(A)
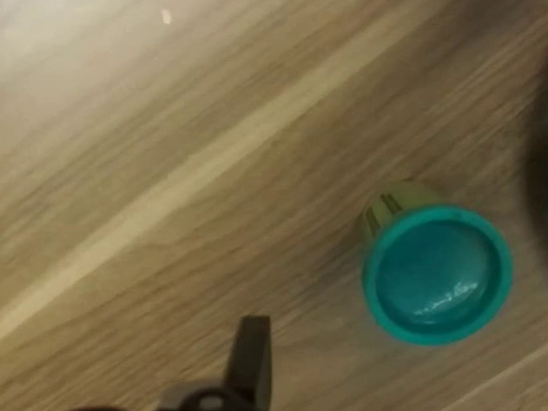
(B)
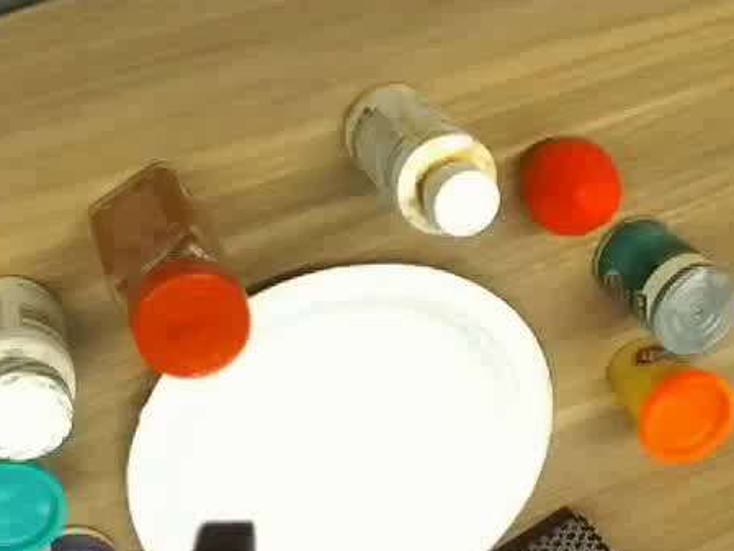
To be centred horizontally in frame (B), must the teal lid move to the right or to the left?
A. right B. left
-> A. right
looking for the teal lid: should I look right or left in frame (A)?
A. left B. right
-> B. right
